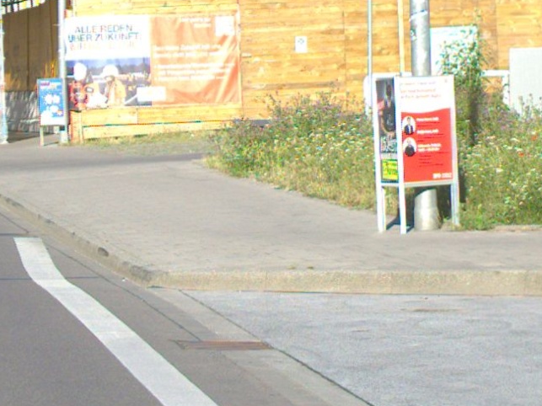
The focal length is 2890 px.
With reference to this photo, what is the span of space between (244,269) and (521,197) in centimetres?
475

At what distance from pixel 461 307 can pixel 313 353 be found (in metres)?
2.48

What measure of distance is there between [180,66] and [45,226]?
2611 centimetres

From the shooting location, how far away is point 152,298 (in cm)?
1915

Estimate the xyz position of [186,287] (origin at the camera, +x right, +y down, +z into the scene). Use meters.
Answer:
(-0.58, 0.58, 19.99)

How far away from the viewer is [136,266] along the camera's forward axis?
22491mm

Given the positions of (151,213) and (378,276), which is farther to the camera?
(151,213)

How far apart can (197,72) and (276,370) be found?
130ft

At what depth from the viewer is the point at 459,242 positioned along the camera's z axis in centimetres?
2167

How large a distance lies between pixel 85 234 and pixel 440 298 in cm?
822

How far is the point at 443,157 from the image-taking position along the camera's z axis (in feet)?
77.0

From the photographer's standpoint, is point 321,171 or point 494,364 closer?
point 494,364

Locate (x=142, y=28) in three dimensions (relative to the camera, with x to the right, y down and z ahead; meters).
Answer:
(-2.41, -3.27, 54.09)

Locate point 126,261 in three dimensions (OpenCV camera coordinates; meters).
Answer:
(-1.16, 0.47, 23.05)

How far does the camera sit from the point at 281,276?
1987cm

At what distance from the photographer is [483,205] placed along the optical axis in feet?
77.6

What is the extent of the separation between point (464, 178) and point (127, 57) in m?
30.8

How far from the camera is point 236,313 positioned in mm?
18157

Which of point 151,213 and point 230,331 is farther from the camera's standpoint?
point 151,213

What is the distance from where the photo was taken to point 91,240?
26.1 meters

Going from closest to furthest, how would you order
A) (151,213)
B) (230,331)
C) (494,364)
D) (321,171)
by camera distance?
(494,364) → (230,331) → (151,213) → (321,171)

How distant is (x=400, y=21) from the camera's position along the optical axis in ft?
180

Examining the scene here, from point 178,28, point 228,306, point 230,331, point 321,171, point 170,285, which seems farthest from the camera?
point 178,28
